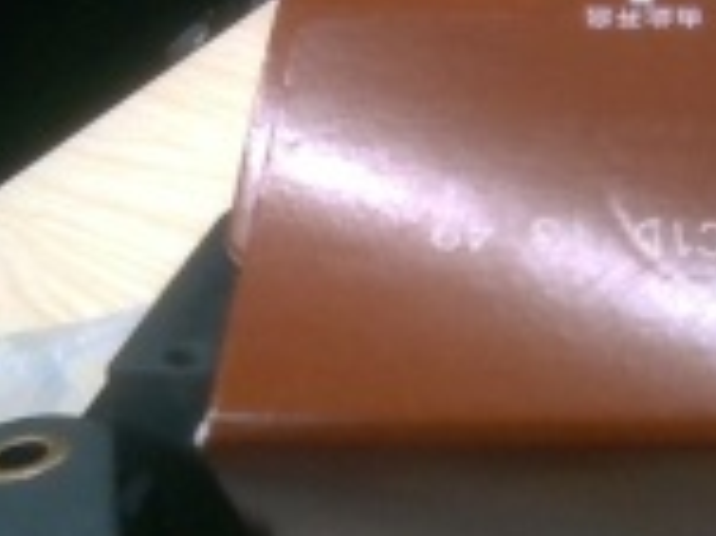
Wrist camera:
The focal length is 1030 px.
what is distance of pixel column 30, row 339 to the camera
A rough figure will do. 34 centimeters
what is distance of the brown carton seen at column 666, row 258 to the camera
A rough figure will do. 7 centimeters
what is distance of pixel column 467, row 54 to the camera
A rough figure will do. 8 centimeters
what is distance of pixel column 424, row 173 to the camera
A rough figure will do. 7 centimeters
what is distance of pixel column 604, row 268 to the camera
A rough figure will do. 7 centimeters
what is distance of pixel column 234, row 78 to the camera
A rough figure will do. 64 centimeters
Distance of pixel column 400, row 263 from the lens? A rough figure will do. 7 centimeters
